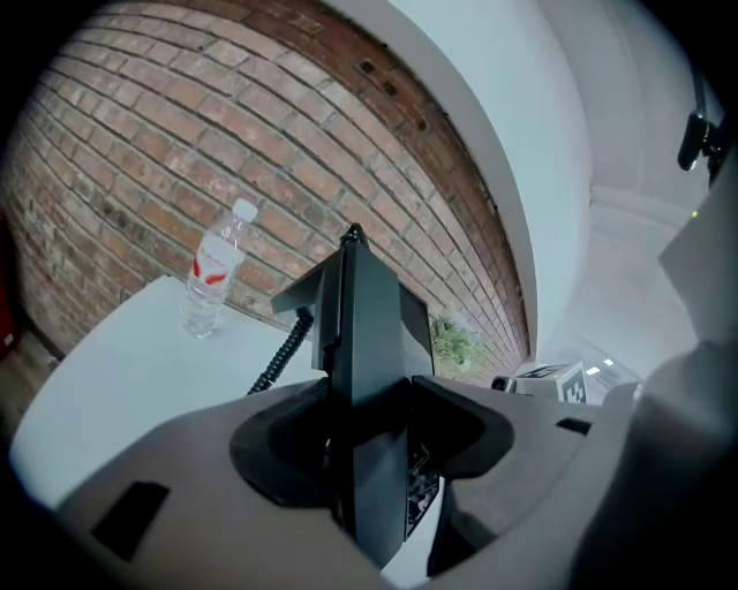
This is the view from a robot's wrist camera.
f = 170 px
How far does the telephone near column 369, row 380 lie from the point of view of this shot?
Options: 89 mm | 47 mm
89 mm
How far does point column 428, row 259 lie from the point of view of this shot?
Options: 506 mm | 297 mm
506 mm
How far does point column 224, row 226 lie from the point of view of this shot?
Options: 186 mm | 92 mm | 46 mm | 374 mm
186 mm
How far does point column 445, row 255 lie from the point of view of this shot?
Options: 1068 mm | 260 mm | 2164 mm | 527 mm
527 mm
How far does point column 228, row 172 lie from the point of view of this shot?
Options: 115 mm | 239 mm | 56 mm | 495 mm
239 mm
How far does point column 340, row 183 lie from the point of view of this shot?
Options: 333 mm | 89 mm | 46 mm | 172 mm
333 mm
